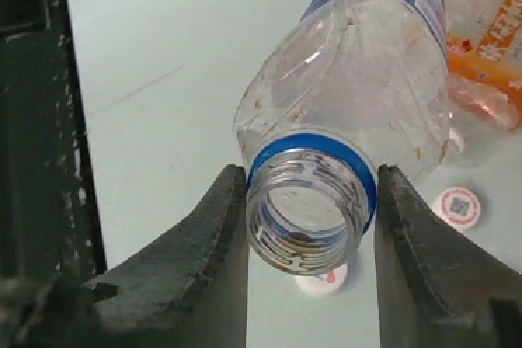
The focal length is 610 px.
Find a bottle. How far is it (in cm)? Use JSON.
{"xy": [344, 107], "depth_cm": 15.5}
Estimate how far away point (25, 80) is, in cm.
41.6
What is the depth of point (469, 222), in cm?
38.9
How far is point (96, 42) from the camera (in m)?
0.437
